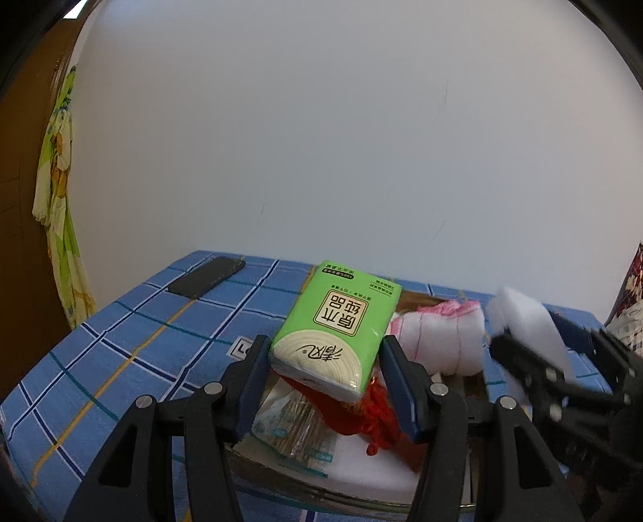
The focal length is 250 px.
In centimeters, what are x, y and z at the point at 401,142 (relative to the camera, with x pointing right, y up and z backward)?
(13.5, 23.6, -37.6)

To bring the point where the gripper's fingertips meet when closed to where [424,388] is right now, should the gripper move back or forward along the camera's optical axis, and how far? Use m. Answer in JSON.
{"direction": "back", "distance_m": 0.049}

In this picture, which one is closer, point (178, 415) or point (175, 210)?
point (178, 415)

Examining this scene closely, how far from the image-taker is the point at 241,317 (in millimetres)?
289

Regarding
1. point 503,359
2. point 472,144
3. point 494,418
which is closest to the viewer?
point 494,418

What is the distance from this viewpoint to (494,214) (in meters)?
0.394

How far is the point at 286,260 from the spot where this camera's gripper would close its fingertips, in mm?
355

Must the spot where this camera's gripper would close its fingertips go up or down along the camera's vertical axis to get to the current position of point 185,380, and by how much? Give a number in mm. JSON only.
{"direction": "down", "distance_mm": 59}

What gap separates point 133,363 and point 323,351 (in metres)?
0.217

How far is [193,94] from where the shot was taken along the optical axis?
366 millimetres

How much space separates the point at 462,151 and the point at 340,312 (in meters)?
0.423

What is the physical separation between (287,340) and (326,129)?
402 mm

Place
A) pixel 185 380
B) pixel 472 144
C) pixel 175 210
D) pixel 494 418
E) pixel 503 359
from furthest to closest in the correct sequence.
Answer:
pixel 175 210, pixel 472 144, pixel 185 380, pixel 503 359, pixel 494 418

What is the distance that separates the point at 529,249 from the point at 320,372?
1.809 ft

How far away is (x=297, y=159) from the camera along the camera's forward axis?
41.5 cm

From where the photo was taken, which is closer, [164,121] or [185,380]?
[185,380]

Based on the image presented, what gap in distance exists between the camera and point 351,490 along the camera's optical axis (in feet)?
0.343

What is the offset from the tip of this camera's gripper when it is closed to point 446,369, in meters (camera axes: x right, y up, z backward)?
(0.106, -0.045, -0.056)

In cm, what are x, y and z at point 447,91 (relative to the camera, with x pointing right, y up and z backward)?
(22.1, 33.6, -31.3)

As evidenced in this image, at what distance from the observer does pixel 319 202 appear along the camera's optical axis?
1.450 ft

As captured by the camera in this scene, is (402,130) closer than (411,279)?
Yes

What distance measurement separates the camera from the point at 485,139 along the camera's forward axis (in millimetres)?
339

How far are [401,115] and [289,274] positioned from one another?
34.7 centimetres

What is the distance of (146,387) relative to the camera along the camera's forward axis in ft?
0.546

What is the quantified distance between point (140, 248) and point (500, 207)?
86.1cm

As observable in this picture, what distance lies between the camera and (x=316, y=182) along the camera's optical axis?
1.405ft

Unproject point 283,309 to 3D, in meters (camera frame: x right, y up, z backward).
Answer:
(-0.053, -0.042, -0.316)
